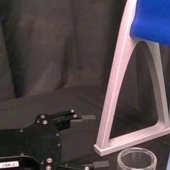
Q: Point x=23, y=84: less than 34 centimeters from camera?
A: Nope
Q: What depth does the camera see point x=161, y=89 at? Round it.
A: 51 centimeters.
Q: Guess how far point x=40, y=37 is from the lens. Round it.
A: It's roughly 74 centimeters from the lens.
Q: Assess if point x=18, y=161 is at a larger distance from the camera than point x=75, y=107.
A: Nope
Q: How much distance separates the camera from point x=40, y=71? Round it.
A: Close to 77 centimeters.
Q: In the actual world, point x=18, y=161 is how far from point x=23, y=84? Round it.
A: Just about 46 centimeters.
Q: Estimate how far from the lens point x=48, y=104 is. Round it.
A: About 71 centimeters.
